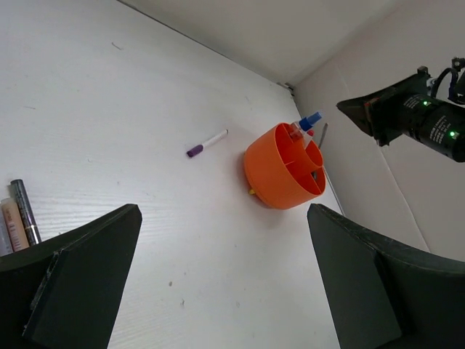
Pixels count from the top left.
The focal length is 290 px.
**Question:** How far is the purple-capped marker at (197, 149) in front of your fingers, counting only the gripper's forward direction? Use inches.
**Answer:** 9.7 inches.

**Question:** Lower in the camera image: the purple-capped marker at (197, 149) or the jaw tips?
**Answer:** The jaw tips.

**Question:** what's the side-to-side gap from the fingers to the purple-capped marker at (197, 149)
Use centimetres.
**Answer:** Left by 5.3 centimetres.

